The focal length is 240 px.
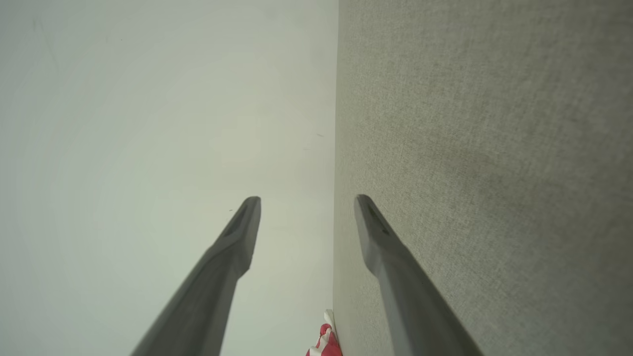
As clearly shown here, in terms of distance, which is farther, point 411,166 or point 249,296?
point 249,296

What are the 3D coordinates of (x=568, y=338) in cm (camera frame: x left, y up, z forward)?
(-10.4, -5.9, 9.4)

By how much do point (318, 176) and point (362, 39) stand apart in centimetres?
42.5

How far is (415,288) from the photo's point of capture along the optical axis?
0.07 metres

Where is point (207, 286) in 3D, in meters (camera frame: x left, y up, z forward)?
(0.032, -0.026, 0.070)

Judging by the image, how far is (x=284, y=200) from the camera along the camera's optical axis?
673 mm

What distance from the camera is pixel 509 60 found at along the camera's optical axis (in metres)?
0.10

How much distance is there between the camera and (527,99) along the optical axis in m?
0.10

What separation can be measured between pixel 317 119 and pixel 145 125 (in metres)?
0.38

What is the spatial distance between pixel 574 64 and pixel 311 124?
521 millimetres

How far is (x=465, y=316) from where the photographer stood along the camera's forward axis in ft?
0.49

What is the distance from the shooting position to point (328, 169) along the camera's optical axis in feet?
2.10

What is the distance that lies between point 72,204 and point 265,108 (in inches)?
21.74

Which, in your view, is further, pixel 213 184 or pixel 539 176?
pixel 213 184

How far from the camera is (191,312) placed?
0.06m

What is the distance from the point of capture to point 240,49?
18.74 inches

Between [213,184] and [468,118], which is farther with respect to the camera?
[213,184]

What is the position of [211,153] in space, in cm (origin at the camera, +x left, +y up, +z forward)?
(25.3, 10.3, 57.8)

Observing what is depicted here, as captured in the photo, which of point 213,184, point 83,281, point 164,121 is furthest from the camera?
point 83,281

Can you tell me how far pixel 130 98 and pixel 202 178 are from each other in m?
0.22

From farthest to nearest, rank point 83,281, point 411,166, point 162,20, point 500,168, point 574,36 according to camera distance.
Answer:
point 83,281, point 162,20, point 411,166, point 500,168, point 574,36

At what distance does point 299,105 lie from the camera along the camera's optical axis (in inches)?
21.59

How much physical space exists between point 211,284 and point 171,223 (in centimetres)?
70.0
